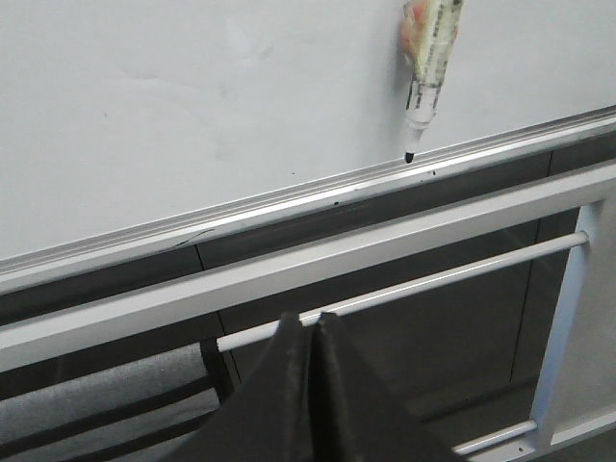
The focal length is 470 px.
Operator: Measure how far the spot at pixel x=132, y=320 and the marker at x=431, y=57 are from each other. Answer in m. Return JSON.
Robot: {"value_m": 0.224}
Operator: Give an estimate of the distance between the spot at pixel x=507, y=157 and the spot at pixel x=157, y=31. Answer in m. Return JSON.
Robot: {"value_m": 0.217}
Operator: Tell me how far into the scene the marker at x=431, y=57 sits, measured from the camera. Answer in m. Return JSON.
Robot: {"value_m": 0.228}
Operator: What's farther from the viewpoint: the spot at pixel x=507, y=157 or the spot at pixel x=110, y=211? Return JSON.
Robot: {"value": "spot at pixel x=507, y=157"}
Operator: how far away is the spot at pixel x=501, y=226 from the camera in this shot
Answer in m. Return JSON.
Robot: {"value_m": 0.335}
Operator: How much distance separates the camera from the spot at pixel x=132, y=320 (m)? Return JSON.
Robot: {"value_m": 0.288}
Operator: whats closer to the camera the spot at pixel x=451, y=211 or the spot at pixel x=157, y=31
Return JSON.
Robot: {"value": "spot at pixel x=157, y=31"}
Operator: Give the depth of the spot at pixel x=94, y=38 relative to the camera. Answer in m. Return JSON.
Robot: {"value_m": 0.204}
